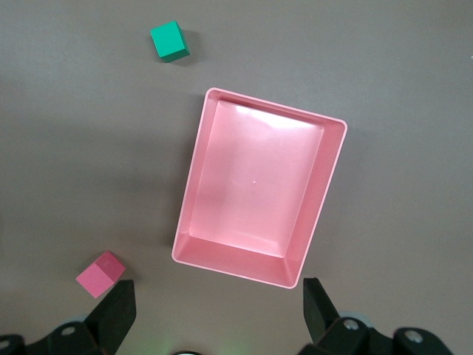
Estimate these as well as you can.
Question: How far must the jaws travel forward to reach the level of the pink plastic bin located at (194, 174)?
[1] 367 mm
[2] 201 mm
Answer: [1]

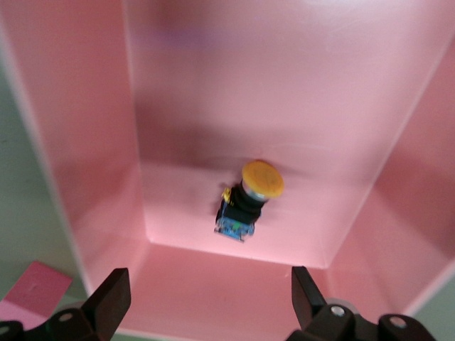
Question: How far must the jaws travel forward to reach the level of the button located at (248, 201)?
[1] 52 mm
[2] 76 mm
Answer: [2]

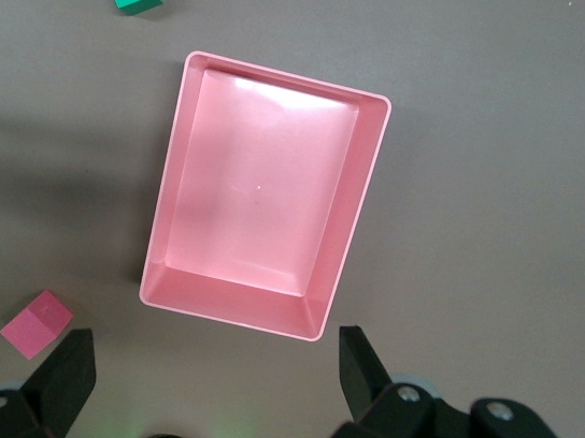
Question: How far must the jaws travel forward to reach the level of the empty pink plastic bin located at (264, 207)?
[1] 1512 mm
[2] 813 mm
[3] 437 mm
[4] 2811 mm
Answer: [3]

